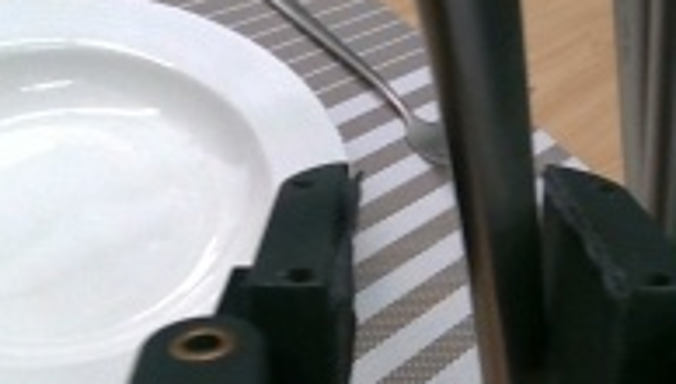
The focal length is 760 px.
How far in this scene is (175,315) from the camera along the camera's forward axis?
0.27m

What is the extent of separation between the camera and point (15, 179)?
11.89 inches

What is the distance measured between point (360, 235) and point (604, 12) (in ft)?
0.85

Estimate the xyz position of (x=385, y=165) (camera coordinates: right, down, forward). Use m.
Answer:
(0.022, -0.012, 0.349)

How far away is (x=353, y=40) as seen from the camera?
41.2cm

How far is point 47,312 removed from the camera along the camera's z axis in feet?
0.87

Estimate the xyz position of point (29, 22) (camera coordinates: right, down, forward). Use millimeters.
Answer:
(-127, -70, 329)

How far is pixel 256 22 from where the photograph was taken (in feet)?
1.34

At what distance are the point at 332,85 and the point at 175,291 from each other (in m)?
0.15

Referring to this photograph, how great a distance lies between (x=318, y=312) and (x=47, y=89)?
28.1 centimetres

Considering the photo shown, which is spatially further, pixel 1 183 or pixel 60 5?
pixel 60 5

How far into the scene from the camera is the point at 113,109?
1.082ft

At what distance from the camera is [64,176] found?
307 mm

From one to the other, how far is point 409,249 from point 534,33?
19.5cm

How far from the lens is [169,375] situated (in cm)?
6.8

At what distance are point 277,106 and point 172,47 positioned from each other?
0.180ft

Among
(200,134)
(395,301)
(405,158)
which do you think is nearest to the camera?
(395,301)

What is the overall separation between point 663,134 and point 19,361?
0.21 meters

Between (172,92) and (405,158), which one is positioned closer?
(172,92)

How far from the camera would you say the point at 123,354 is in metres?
0.24

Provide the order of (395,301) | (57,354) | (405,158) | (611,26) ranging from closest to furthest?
(57,354), (395,301), (405,158), (611,26)

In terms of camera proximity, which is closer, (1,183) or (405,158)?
(1,183)

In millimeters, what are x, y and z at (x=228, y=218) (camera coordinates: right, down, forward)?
(-42, 11, 300)
